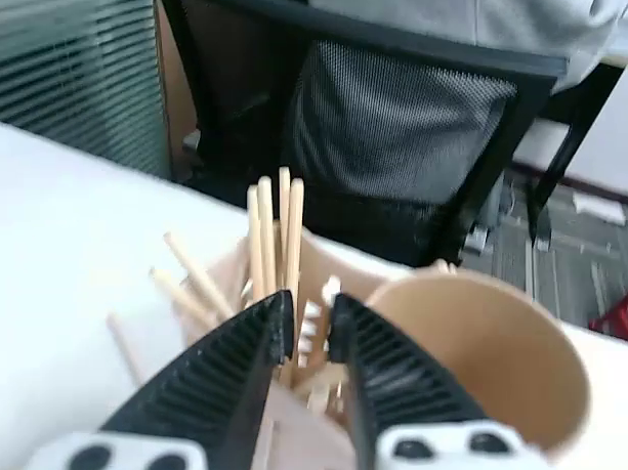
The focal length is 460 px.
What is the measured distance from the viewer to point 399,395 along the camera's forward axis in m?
0.090

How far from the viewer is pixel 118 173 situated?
1.666ft

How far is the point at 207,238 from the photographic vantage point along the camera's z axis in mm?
442

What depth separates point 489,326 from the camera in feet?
0.575

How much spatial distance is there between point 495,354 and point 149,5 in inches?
38.98

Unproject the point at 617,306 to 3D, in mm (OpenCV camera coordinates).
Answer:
(853, 202, 1277)

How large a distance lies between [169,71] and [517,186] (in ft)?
4.748

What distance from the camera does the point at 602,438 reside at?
32.4 cm

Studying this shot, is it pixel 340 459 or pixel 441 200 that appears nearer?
pixel 340 459

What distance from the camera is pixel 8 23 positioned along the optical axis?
719mm

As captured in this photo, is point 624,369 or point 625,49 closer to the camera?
point 624,369

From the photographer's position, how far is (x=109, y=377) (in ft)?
1.044

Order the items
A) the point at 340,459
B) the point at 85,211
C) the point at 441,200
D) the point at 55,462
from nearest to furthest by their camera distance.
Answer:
the point at 55,462
the point at 340,459
the point at 85,211
the point at 441,200

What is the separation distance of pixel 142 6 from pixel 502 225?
1.327 metres

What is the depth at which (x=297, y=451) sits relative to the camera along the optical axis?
0.561ft

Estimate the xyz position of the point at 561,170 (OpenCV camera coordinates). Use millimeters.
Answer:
(910, -237, 1676)

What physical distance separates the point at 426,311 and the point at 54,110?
0.883 meters

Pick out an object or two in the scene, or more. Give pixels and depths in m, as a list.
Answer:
- cup (484,344): 0.179 m
- office chair (402,124): 0.484 m
